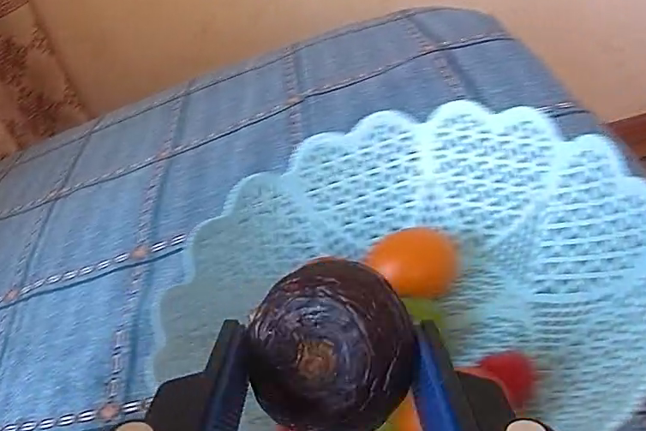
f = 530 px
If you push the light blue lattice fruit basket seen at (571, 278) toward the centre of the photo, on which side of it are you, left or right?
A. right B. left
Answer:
A. right
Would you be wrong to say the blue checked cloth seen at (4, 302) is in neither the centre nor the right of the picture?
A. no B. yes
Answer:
A. no
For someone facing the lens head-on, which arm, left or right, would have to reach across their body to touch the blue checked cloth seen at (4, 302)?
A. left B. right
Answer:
A. left
